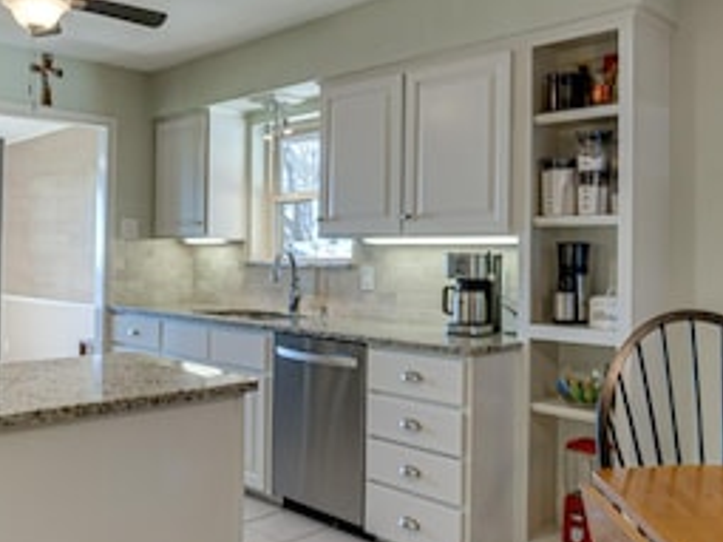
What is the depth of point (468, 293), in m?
3.332
